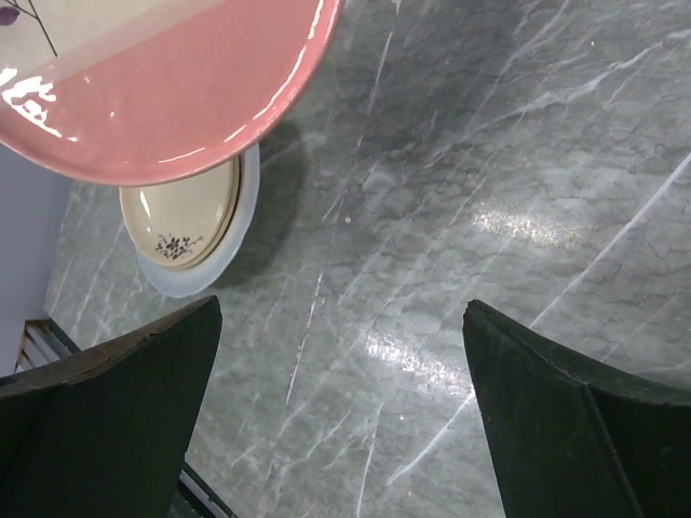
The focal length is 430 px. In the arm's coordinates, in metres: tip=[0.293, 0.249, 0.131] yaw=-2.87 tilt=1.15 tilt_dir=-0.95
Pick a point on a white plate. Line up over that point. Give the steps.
White plate: pixel (174, 283)
Going straight down, the gripper lands at: (472, 314)
Offset right in the picture ~ -0.243 m
Offset up in the picture ~ 0.028 m
Picture right, in the arm's axes = (cos(yaw), sin(yaw)) = (cos(-2.87), sin(-2.87)) = (-0.963, -0.268)
Picture up, in the arm's axes = (-sin(yaw), cos(yaw)) = (0.268, -0.963)
Move = offset right * picture right + offset up * picture up = -0.243 * (-0.963, -0.268) + 0.028 * (0.268, -0.963) = (0.242, 0.038) m
New position = tip + move = (0.293, 0.249) + (0.242, 0.038) = (0.535, 0.287) m
Distance to move = sqrt(0.242**2 + 0.038**2) = 0.245 m
Lined up before moving (within 0.02 m)? 0.245 >= 0.02, so no
